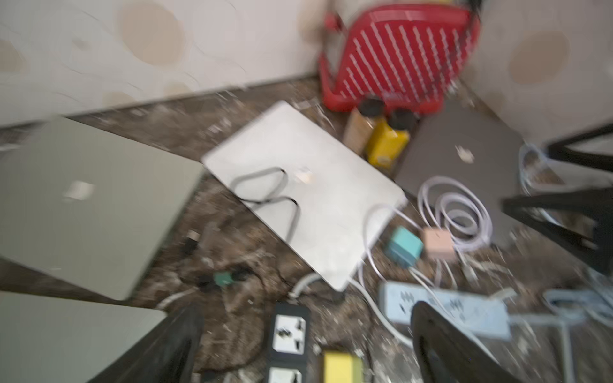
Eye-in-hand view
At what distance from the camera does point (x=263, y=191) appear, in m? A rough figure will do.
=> 0.36 m.
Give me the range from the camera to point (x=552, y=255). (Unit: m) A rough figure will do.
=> 0.37 m.
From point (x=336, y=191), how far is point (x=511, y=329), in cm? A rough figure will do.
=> 32 cm.
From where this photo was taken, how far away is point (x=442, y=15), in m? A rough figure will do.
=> 0.34 m.
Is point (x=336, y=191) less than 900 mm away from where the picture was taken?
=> Yes.
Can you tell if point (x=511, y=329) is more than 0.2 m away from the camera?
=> Yes.
